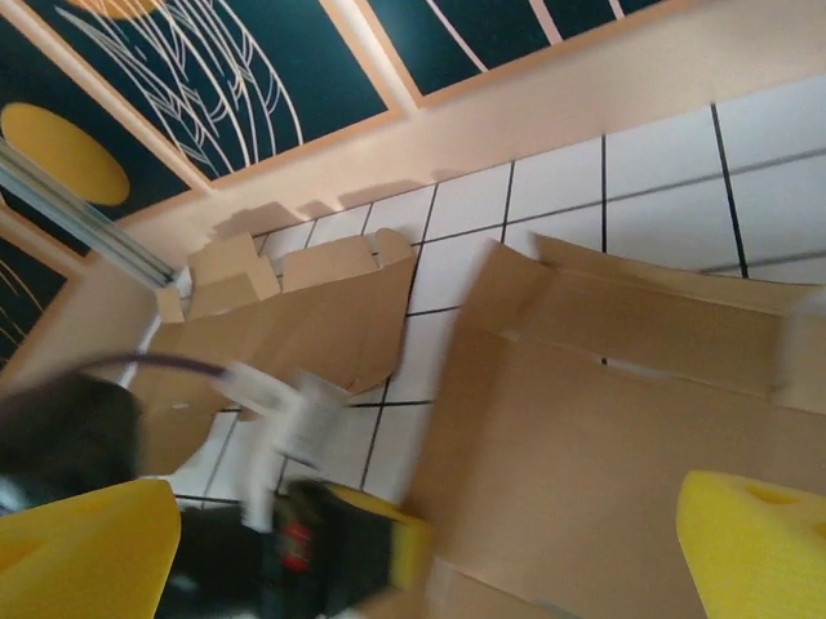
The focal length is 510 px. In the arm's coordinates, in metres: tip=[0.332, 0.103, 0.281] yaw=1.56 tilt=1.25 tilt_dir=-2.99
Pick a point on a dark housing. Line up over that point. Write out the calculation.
Dark housing: at (300, 548)
Where the gripper would land: below the picture
Gap right in the picture ~ -0.117 m
Gap up in the picture ~ 0.042 m
Picture right, in the arm's axes = (cos(yaw), sin(yaw)) = (cos(1.56), sin(1.56)) = (0.011, 1.000)
Picture up, in the arm's axes = (-sin(yaw), cos(yaw)) = (-1.000, 0.011)
Move = gap right * picture right + gap up * picture up = -0.117 * (0.011, 1.000) + 0.042 * (-1.000, 0.011) = (-0.043, -0.117) m
Goal = tip + move = (0.332, 0.103) + (-0.043, -0.117) = (0.289, -0.014) m
Length of the move = sqrt((-0.043)**2 + (-0.117)**2) = 0.125 m
Lined up before moving (within 0.02 m)? 0.125 >= 0.02, so no
